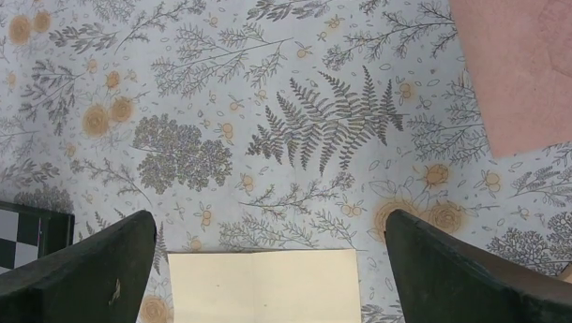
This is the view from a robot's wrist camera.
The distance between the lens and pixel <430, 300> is 10.8 cm.
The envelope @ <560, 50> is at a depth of 33.9 cm.
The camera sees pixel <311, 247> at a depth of 40.0 cm.
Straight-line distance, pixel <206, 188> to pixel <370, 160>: 17.6 cm.
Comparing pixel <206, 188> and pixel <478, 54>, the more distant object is pixel <206, 188>.
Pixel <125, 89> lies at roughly 47.2 cm from the camera.
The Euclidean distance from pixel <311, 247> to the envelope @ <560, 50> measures 27.3 cm.
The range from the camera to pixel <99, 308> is 10.0 cm.
